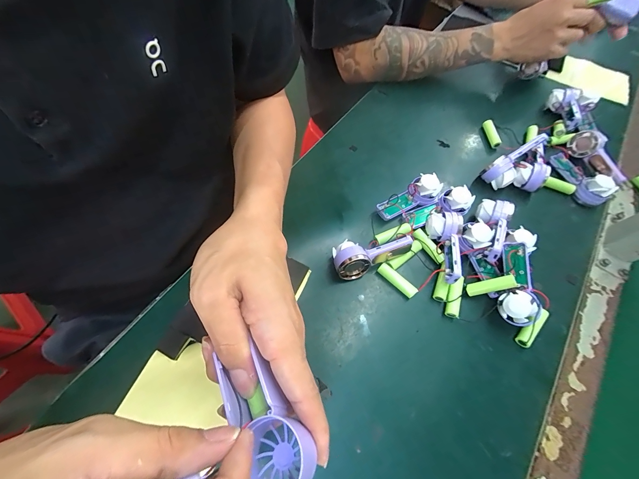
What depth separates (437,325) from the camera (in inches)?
12.73

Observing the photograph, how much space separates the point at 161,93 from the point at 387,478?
392mm

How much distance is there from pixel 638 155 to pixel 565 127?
0.160m

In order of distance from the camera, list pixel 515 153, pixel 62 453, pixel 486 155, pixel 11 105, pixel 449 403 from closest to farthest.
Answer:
pixel 62 453 < pixel 11 105 < pixel 449 403 < pixel 515 153 < pixel 486 155

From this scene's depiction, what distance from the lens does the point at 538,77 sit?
56.6 centimetres

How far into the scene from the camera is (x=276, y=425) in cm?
17.4

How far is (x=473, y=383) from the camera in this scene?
29.6 centimetres

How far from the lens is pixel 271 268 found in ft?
0.608

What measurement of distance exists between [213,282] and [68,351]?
13.07 inches

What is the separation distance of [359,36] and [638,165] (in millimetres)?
545

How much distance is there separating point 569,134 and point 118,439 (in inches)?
26.09

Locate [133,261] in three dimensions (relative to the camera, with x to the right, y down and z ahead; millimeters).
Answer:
(-213, 25, 321)

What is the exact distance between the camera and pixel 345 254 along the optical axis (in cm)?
31.9

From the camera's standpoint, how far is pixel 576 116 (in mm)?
463

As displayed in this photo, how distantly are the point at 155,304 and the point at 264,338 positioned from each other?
0.688 feet

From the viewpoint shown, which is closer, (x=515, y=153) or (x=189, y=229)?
(x=189, y=229)

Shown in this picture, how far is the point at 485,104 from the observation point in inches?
21.55

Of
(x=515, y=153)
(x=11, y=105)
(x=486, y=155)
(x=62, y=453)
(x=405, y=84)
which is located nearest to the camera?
(x=62, y=453)

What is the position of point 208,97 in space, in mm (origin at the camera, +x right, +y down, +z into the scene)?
(-102, -130, 257)

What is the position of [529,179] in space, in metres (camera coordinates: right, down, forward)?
(0.304, -0.087, 0.406)

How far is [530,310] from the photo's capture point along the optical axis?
0.945ft

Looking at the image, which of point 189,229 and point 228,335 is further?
point 189,229
